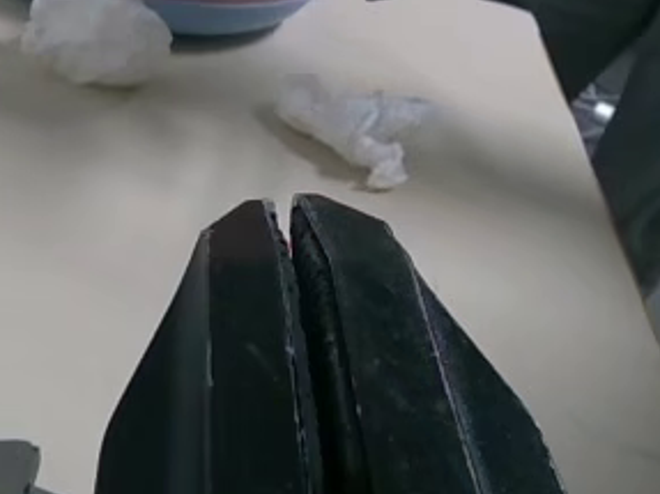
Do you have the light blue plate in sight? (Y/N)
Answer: Y.
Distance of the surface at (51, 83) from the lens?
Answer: 0.345 m.
